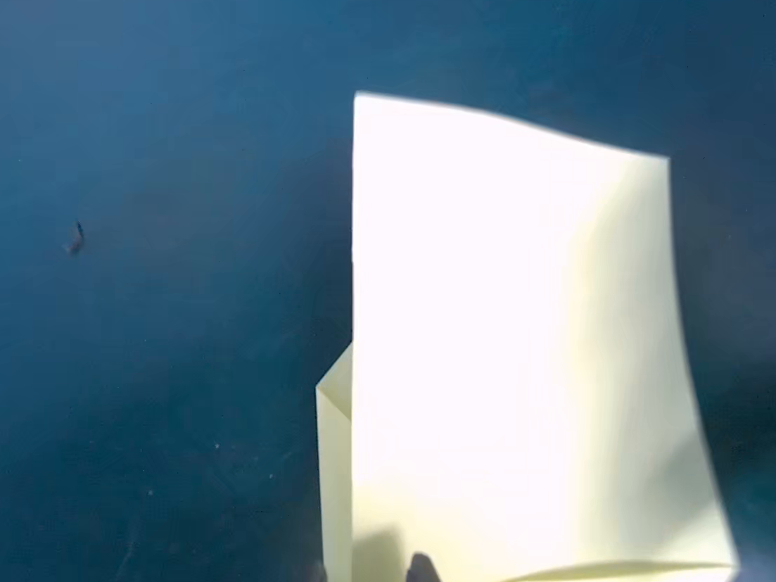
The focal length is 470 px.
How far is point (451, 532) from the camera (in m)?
0.115
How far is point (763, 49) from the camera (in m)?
0.146
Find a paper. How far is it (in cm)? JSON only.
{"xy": [523, 440], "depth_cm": 12.0}
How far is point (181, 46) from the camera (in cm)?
16.9
